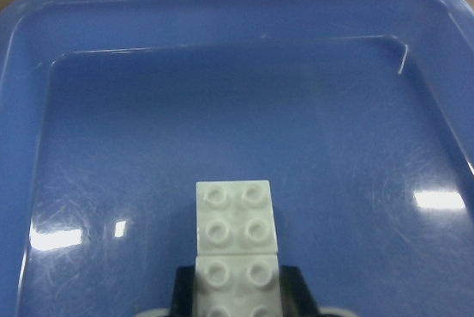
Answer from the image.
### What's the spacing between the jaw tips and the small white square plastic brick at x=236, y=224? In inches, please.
It measures 1.0 inches.

